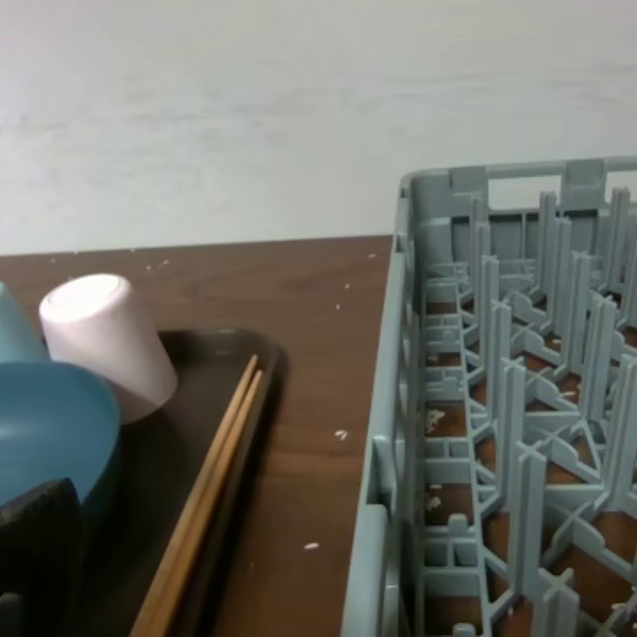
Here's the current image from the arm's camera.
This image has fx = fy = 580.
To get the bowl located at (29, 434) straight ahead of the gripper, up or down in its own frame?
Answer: Shift down.
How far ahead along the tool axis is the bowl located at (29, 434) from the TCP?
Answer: 22.1 centimetres or so.
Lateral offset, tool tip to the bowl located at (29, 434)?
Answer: From here, 22.2 centimetres to the left.
